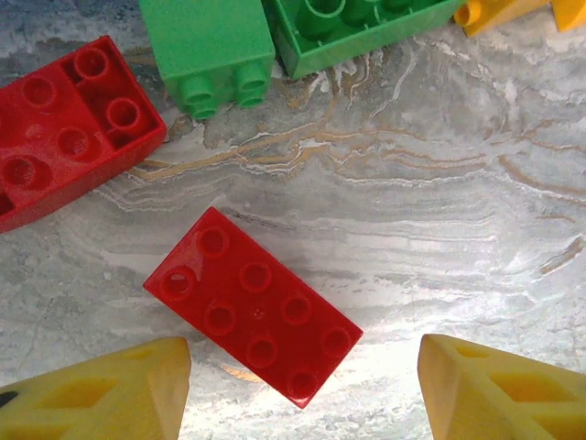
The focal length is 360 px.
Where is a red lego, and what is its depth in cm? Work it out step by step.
Location: (221, 281)
Opposite edges: (176, 245), (333, 370)
Span in the image = sqrt((333 - 176)^2 + (370 - 245)^2) = 201 px
Actual span ≈ 6.0 cm
Distance = focal length * actual span / span in the image = 360 * 6.0 / 201 = 10.7 cm
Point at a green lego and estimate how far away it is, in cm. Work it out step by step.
Location: (212, 45)
Opposite edges: (158, 64), (269, 32)
Span in the image = sqrt((269 - 158)^2 + (64 - 32)^2) = 116 px
Actual span ≈ 3.1 cm
Distance = focal length * actual span / span in the image = 360 * 3.1 / 116 = 9.6 cm
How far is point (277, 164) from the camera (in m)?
0.130
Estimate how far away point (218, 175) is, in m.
0.127
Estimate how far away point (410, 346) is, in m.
0.139
